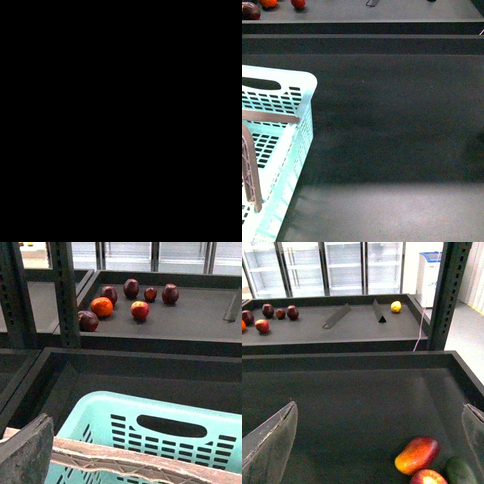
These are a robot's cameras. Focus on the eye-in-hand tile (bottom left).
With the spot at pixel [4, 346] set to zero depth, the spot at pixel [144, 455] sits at -0.727 metres.
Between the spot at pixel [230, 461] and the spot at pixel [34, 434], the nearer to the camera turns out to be the spot at pixel [34, 434].
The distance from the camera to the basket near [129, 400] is 0.455 metres.
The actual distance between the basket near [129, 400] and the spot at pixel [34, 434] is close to 0.372 metres.
